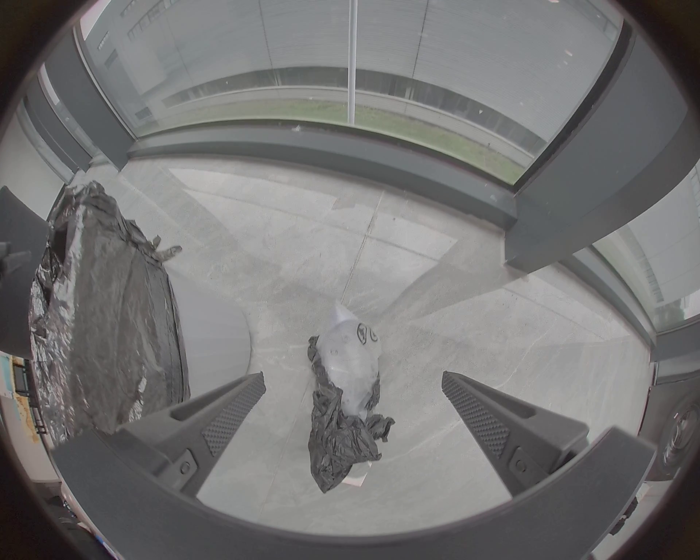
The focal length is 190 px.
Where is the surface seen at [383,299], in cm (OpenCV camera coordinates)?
(5.0, 2.8, 27.9)

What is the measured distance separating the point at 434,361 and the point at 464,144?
38.7cm

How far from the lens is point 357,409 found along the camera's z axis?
0.581ft

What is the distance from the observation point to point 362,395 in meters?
0.19

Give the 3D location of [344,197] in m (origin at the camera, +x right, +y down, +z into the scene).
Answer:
(-0.010, -0.153, 0.332)

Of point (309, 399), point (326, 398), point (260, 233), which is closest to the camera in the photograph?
point (326, 398)

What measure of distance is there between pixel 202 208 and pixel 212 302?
0.716 feet

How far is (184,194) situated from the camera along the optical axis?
348mm

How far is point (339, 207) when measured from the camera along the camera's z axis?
0.33 metres

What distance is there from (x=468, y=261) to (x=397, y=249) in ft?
0.43

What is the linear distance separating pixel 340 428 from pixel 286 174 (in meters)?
0.43

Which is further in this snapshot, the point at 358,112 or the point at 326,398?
the point at 358,112

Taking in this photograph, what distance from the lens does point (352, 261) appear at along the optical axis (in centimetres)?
29.6

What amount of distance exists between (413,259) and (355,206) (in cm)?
13.9

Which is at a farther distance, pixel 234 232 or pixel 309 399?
pixel 234 232

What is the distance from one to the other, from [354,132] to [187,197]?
0.41 m

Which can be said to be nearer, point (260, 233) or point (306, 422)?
point (306, 422)

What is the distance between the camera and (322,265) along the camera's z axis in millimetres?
294

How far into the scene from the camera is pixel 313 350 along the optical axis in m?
0.22

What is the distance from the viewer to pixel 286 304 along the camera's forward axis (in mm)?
276

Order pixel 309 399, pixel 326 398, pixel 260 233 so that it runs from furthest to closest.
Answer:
pixel 260 233 > pixel 309 399 > pixel 326 398

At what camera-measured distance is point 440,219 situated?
1.053ft

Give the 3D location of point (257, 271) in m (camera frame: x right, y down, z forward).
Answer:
(-0.150, -0.016, 0.291)
